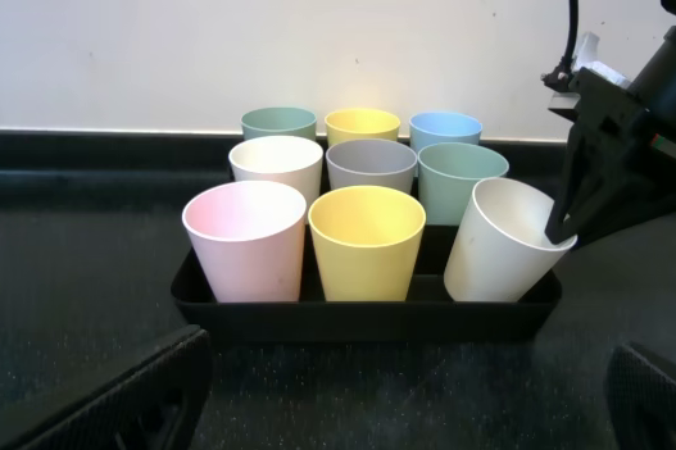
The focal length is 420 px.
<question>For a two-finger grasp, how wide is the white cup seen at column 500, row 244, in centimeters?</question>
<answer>6.3 cm wide.</answer>
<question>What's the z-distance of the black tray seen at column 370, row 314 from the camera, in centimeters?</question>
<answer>Depth: 26.9 cm.</answer>
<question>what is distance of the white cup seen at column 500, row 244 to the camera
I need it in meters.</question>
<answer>Roughly 0.252 m from the viewpoint.</answer>
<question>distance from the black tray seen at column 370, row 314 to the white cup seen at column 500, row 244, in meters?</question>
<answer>About 0.094 m, straight-line.</answer>
